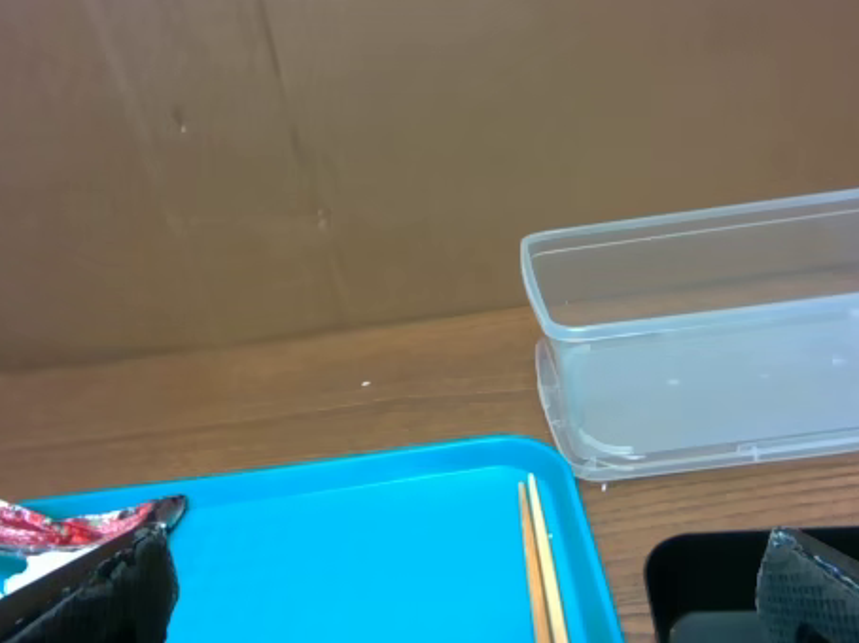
Which way should the red shiny wrapper be pushed to move it toward the middle of the photo, right or left?

right

To tow the red shiny wrapper further from the centre of the photo, which side of it should the rope be tied to, left or right?

left

